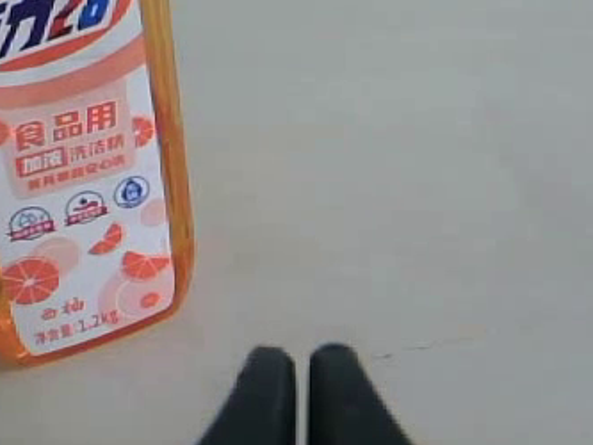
Q1. Is the distance from the camera to the surface at (362, 276) smaller than the distance from the camera to the surface at (31, 132)? (yes/no)
A1. no

Q2. Estimate the distance that separates the surface at (86, 207) and the surface at (22, 27).
A2. 6.9 centimeters

Q3. I'd like the distance from the camera to the surface at (515, 95).
A3. 49.5 centimeters

Q4. the camera and the surface at (415, 50) more than 27 centimeters apart? (yes/no)
A4. yes

Q5. Which one is closer up, the surface at (328, 159) or the surface at (22, 27)?
A5. the surface at (22, 27)

